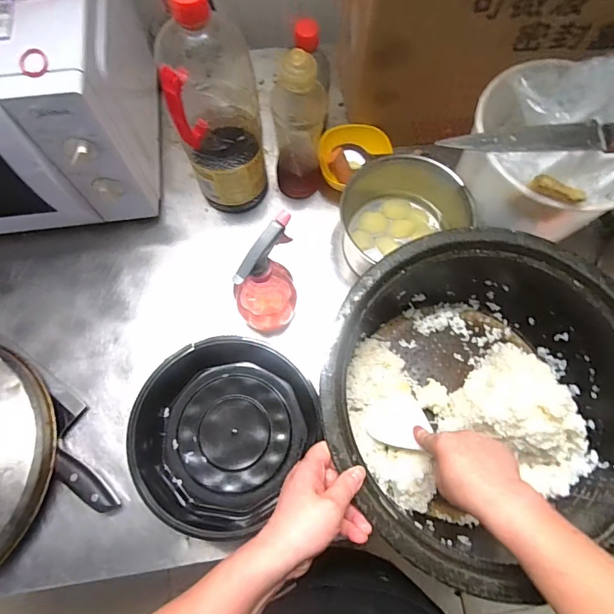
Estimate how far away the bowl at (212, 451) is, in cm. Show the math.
Opposite edges: (223, 335), (223, 541)
Physical size: about 25.7 cm
Apparent size = 541 - 335 = 206 px
Focal length: about 430 px
Depth = focal length * physical size / apparent size = 430 * 25.7 / 206 = 53.6 cm
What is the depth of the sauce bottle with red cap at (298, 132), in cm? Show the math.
Opposite edges: (298, 47), (298, 199)
Physical size: about 20.5 cm
Apparent size = 199 - 47 = 152 px
Depth = focal length * physical size / apparent size = 430 * 20.5 / 152 = 58.0 cm
